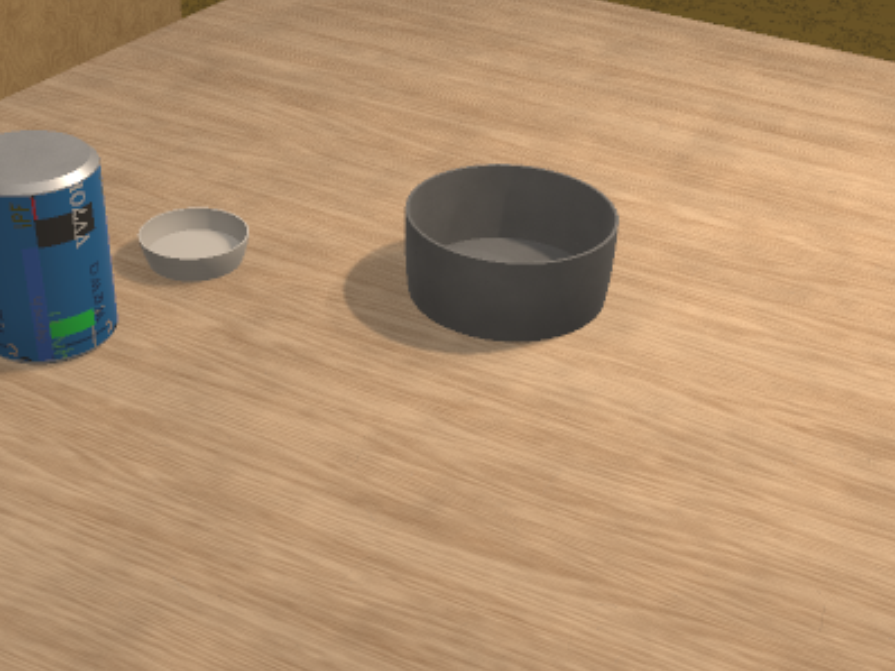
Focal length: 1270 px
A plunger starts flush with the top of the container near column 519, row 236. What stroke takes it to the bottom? 52 mm
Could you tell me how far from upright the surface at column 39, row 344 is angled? 0 deg
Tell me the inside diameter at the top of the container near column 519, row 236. 126 mm
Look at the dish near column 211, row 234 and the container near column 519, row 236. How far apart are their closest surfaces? 100 mm
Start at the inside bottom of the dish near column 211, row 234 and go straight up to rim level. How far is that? 14 mm
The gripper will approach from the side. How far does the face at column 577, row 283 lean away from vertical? 1 deg
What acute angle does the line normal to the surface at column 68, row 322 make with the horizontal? 0 deg
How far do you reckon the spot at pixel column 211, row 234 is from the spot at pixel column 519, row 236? 201 mm
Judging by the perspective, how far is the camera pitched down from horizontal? 33 deg
